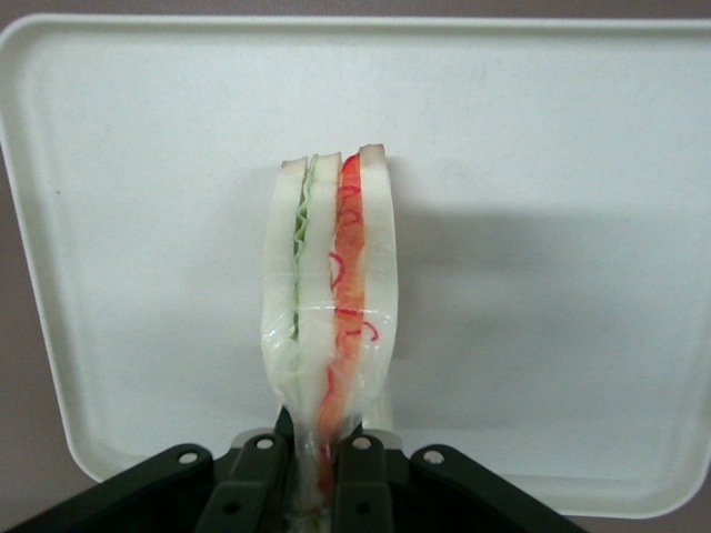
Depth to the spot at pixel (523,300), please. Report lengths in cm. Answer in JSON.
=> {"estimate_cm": 23.1}
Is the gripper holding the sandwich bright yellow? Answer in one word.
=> Black
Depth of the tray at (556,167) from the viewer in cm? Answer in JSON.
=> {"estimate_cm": 21.0}
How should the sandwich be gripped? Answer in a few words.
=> Gently, without squashing the bread.
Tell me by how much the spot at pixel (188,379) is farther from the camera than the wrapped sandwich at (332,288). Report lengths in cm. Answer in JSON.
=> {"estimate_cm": 12.0}
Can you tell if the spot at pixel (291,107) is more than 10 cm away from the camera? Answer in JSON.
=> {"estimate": true}
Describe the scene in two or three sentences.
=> A black gripper at the bottom of the view holds a sandwich wrapped in clear film, with white bread and green and orange-red fillings. Behind it is a pale, rounded-corner tray with nothing else on it. The tray sits on a grey-brown surface.
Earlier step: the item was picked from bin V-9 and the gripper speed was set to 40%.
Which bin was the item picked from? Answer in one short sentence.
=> The item was picked from bin V-9.
